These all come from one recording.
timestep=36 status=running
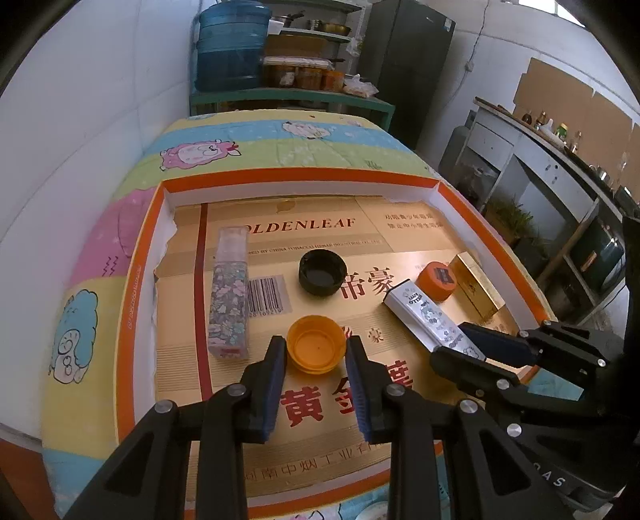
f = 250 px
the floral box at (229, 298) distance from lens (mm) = 121
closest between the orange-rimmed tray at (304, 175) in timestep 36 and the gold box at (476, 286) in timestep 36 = gold box
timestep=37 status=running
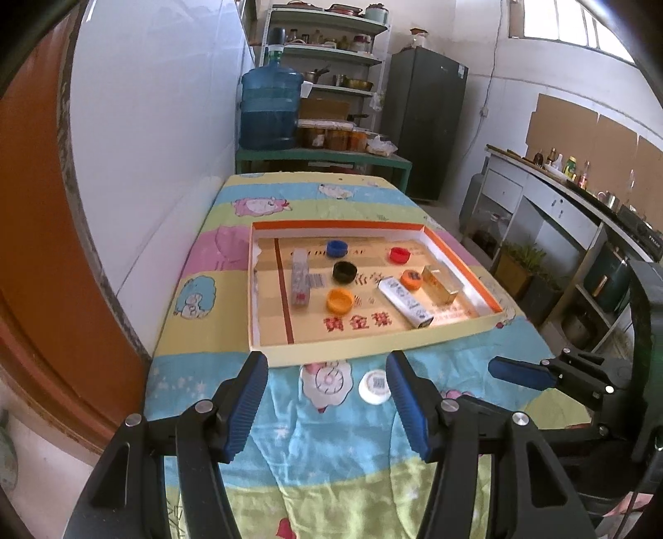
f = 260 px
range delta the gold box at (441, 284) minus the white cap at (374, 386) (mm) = 114
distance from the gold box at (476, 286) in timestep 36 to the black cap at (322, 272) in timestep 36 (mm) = 128
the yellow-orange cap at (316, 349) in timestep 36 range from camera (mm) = 124
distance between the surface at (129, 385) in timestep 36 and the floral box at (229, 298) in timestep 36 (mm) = 70
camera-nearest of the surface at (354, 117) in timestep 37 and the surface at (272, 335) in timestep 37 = surface at (272, 335) in timestep 37
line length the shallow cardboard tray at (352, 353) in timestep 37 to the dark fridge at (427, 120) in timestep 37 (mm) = 2236
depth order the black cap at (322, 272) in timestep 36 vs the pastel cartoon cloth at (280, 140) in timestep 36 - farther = pastel cartoon cloth
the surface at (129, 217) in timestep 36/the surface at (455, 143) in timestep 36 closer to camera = surface at (129, 217) in timestep 36
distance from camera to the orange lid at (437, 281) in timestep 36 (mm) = 165
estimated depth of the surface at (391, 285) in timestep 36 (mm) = 172
